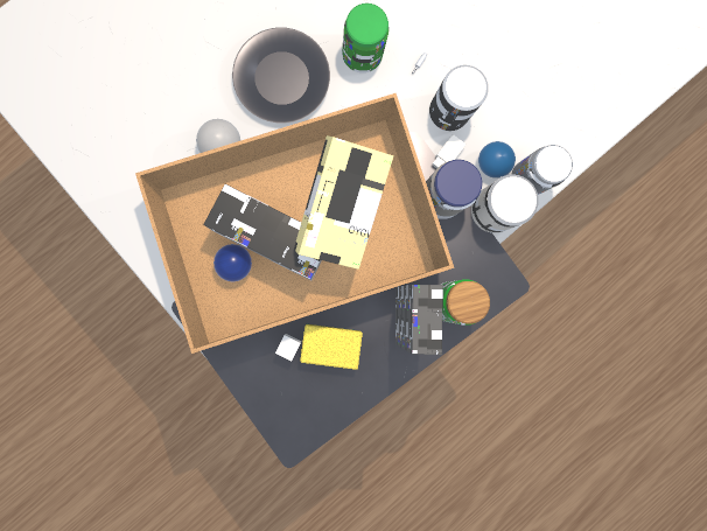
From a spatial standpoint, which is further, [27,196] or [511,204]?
[27,196]

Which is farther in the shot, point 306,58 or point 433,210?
point 306,58

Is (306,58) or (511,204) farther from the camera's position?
(306,58)

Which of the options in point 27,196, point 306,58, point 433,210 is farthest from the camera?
point 27,196

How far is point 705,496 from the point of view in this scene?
190.6cm

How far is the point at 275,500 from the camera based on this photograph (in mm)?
1844

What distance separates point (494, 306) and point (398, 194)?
23.3cm

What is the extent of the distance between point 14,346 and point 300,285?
3.985 feet

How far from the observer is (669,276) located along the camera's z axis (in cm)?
193.4

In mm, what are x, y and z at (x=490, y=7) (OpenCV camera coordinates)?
(223, -419, 1053)

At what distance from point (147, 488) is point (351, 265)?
4.135ft

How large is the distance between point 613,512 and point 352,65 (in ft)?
5.077

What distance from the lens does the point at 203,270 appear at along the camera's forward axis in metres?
1.004

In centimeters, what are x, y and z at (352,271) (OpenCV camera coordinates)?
(-0.1, 0.9, 101.6)

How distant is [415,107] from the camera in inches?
40.88

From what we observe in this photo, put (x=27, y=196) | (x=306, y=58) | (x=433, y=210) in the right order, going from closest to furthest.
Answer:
(x=433, y=210) → (x=306, y=58) → (x=27, y=196)

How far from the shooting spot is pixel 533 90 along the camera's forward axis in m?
1.050

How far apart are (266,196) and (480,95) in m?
0.356

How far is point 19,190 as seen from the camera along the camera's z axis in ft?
6.076

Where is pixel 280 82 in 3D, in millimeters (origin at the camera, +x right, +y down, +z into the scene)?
(-116, -291, 1026)

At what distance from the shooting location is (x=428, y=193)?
0.910 m

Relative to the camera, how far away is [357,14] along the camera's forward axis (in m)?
0.921

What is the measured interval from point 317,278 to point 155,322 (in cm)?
99.3
